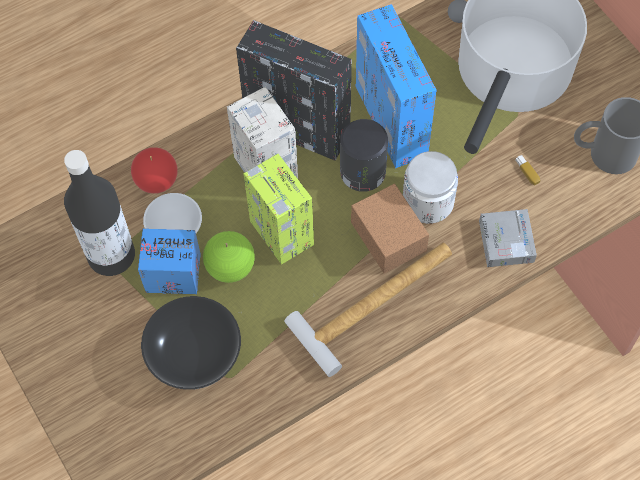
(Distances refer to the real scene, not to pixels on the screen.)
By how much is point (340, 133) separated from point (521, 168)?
0.30 m

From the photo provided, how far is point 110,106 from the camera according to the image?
3.17m

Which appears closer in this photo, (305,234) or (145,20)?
(305,234)

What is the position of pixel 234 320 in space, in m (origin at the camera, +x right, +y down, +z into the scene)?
(-0.128, 0.121, 1.892)

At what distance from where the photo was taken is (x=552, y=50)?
2.14 m

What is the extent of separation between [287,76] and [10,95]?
1488mm

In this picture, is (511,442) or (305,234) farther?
(511,442)

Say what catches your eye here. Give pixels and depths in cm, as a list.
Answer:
- box [169,261]: 188.7 cm
- plug [528,170]: 203.4 cm

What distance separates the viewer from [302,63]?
1881mm

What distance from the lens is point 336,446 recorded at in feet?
9.11

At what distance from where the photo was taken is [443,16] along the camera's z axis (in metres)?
2.18

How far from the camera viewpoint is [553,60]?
2133 mm

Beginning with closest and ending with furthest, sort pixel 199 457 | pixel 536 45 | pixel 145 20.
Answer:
pixel 199 457, pixel 536 45, pixel 145 20

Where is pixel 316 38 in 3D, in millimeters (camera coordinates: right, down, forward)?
(-9, -519, 3251)

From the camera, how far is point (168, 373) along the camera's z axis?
74.29 inches

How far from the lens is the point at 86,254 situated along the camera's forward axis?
6.319 feet

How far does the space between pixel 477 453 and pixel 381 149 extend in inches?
41.49

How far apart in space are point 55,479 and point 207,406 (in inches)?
39.45
